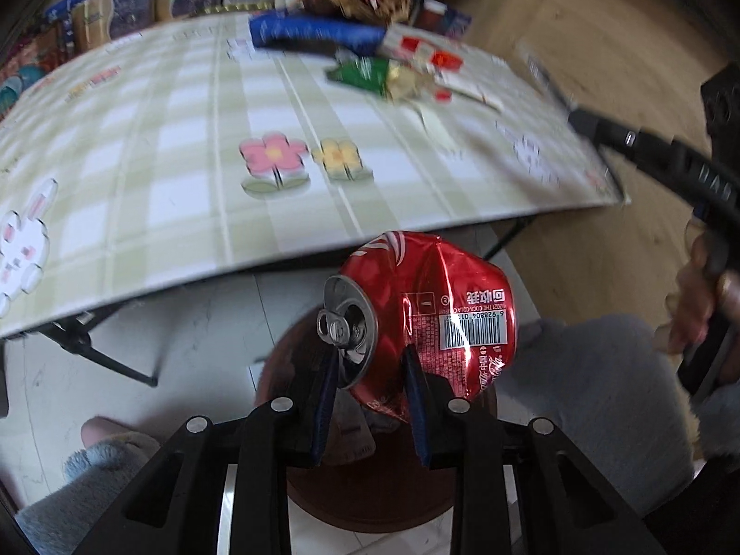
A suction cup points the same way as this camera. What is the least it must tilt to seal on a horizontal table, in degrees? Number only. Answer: 32
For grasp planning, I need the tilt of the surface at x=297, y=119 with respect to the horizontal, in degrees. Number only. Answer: 0
